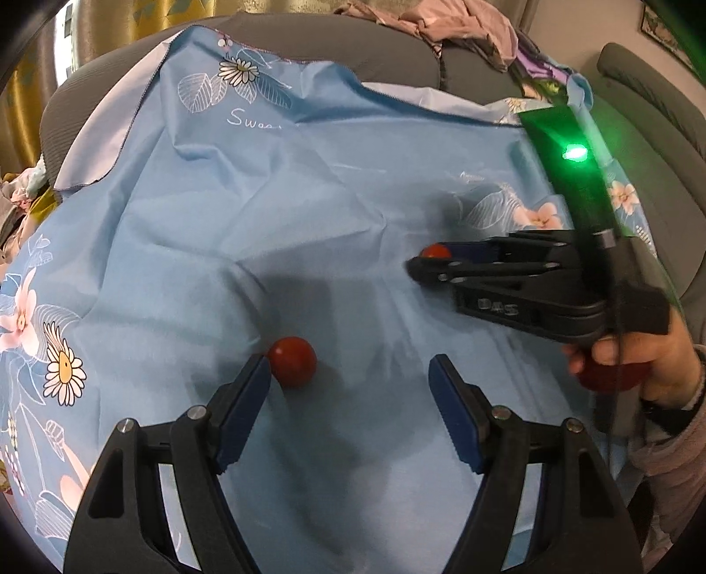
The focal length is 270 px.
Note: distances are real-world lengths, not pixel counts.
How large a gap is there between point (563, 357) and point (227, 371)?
0.849 ft

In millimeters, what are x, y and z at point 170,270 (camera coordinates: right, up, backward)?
(-117, 12, -144)

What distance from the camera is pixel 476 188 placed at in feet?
0.88

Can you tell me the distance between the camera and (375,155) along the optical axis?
304 mm

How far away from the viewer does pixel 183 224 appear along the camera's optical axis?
0.633 ft

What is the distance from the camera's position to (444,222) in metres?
0.22

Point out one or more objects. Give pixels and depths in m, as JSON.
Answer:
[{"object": "round tomato", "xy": [293, 360], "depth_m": 0.136}, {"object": "blue flowered cloth", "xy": [308, 198], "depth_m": 0.198}, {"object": "grey sofa", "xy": [397, 58], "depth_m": 0.352}]

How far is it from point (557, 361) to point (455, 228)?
0.15 m

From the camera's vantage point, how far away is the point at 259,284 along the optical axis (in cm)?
16.2

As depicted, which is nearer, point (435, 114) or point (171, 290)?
point (171, 290)

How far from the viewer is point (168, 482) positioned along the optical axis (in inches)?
3.70

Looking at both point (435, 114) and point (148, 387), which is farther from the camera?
point (435, 114)

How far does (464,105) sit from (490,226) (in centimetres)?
34.5

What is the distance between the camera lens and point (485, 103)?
43.5cm

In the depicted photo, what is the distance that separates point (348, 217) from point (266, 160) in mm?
128

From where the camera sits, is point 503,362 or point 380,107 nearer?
point 503,362

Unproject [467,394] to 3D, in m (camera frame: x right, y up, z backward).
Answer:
(0.039, -0.037, -0.082)

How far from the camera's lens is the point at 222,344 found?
123 millimetres
